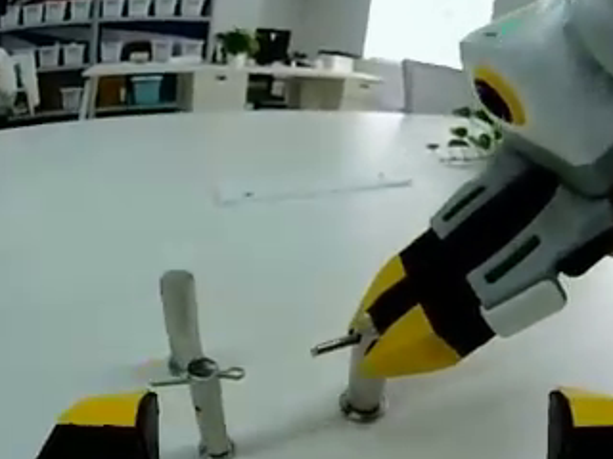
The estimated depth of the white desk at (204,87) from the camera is two hundred sixty-one centimetres.
